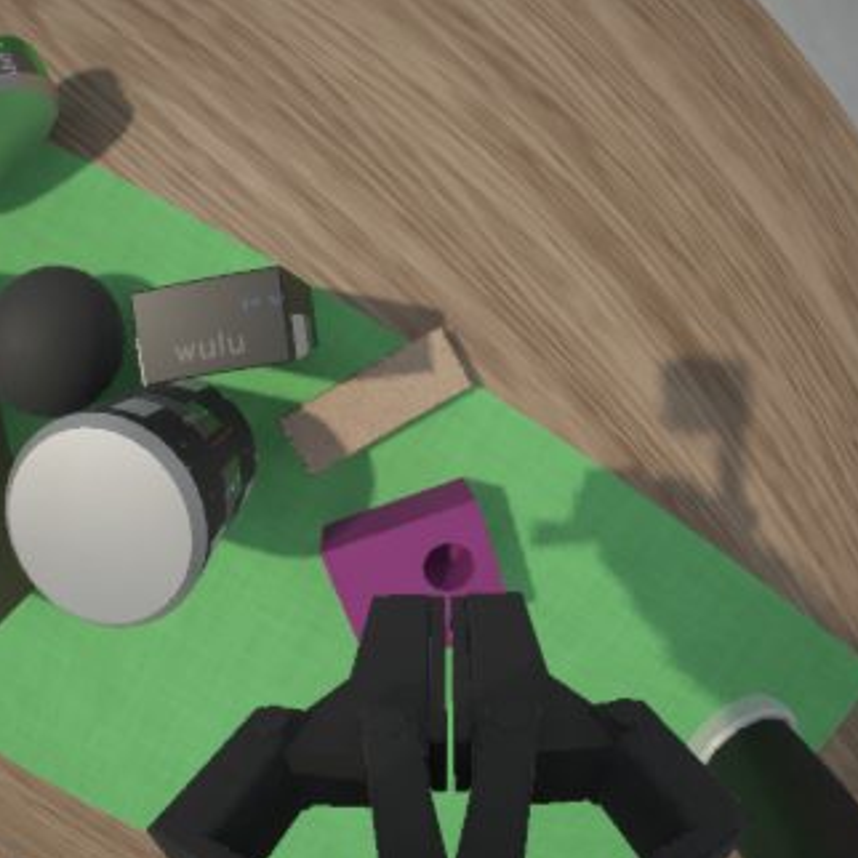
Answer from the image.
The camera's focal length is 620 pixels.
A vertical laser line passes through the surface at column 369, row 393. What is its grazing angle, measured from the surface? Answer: Around 90 degrees
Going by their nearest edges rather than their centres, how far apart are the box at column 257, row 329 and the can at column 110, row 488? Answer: Around 1.3 cm
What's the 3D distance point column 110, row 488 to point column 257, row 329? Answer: Around 6.7 cm
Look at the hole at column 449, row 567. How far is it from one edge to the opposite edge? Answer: Around 2.3 cm
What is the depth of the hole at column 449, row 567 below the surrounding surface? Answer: Around 3.1 cm
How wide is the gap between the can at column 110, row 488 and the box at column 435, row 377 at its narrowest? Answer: Around 1.5 cm
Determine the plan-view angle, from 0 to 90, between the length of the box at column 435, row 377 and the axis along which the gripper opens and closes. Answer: Around 27 degrees
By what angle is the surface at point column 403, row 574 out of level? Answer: Around 0 degrees
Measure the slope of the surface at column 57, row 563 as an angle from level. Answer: Around 0 degrees
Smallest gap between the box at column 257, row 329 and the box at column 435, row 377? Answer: Around 1.9 cm
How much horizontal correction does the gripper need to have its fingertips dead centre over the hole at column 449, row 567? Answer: Around 6.0 cm
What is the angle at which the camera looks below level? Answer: Around 78 degrees
